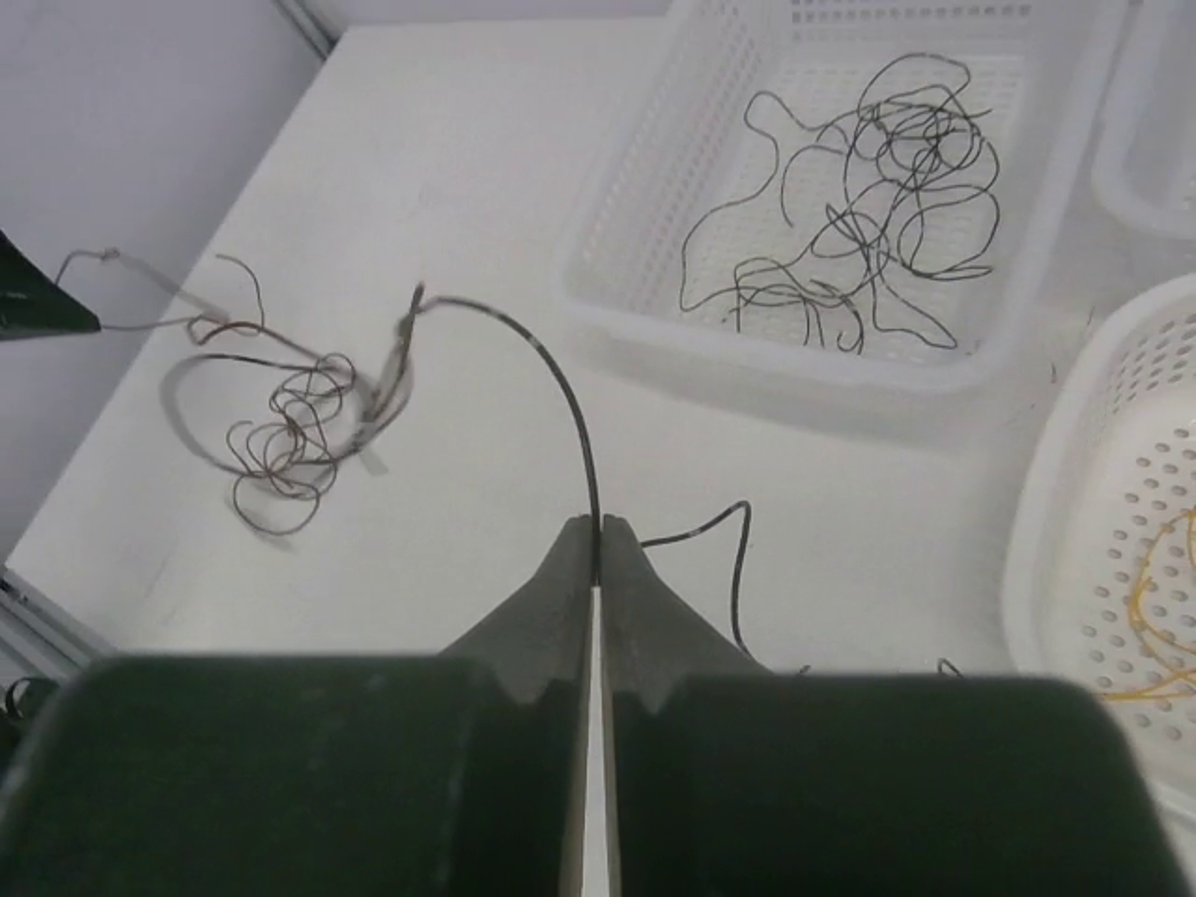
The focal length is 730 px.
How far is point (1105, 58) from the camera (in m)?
0.369
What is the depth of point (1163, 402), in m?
0.381
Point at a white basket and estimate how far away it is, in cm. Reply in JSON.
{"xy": [686, 157], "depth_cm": 52.8}
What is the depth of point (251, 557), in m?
0.589
